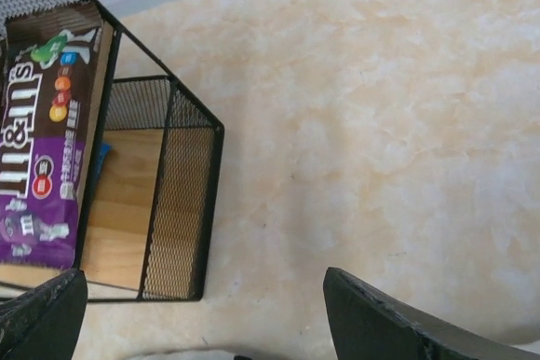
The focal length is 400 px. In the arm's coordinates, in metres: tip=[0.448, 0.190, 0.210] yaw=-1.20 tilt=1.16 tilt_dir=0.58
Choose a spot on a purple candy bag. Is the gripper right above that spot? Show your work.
Purple candy bag: pixel (30, 236)
Where the gripper would land: (309, 300)
Error right in the image ≈ -0.101 m
Error up in the image ≈ 0.023 m
Image right, in the arm's axes = (cos(yaw), sin(yaw)) = (cos(-1.20), sin(-1.20)) = (0.362, -0.932)
Image up, in the arm's axes = (-sin(yaw), cos(yaw)) = (0.932, 0.362)
Move = error right × image right + error up × image up = -0.101 × (0.362, -0.932) + 0.023 × (0.932, 0.362) = (-0.015, 0.102) m
Target = tip + move = (0.448, 0.190) + (-0.015, 0.102) = (0.433, 0.292) m
Length of the move = √((-0.015)² + 0.102²) = 0.103 m
Lined up (within 0.02 m)? 0.103 ≥ 0.02, so no
